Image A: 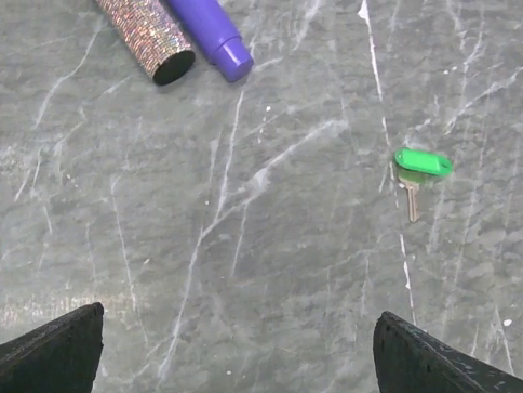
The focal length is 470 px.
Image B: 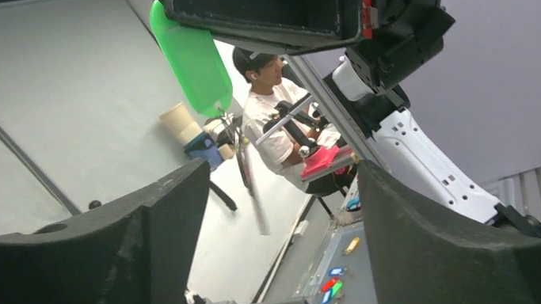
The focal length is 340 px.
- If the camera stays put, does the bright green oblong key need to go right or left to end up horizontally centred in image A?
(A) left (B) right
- A
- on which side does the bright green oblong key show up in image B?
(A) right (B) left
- B
